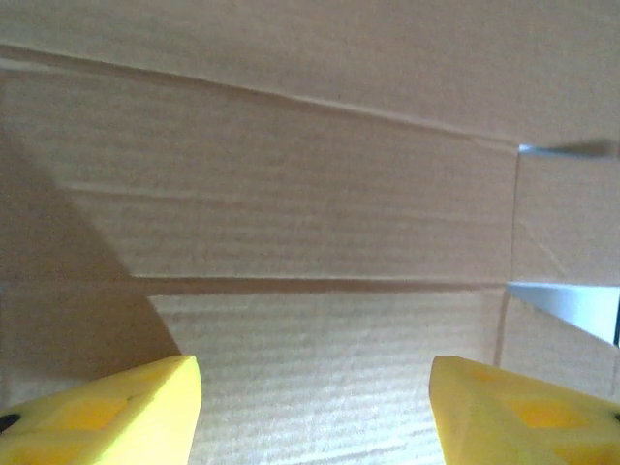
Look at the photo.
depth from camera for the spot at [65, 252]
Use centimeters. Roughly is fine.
9 cm
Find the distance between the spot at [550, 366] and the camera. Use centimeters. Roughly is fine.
15 cm
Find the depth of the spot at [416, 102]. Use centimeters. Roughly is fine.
12 cm
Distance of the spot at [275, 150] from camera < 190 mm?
yes
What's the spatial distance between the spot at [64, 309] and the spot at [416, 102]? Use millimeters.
110 mm
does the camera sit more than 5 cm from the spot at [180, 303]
yes
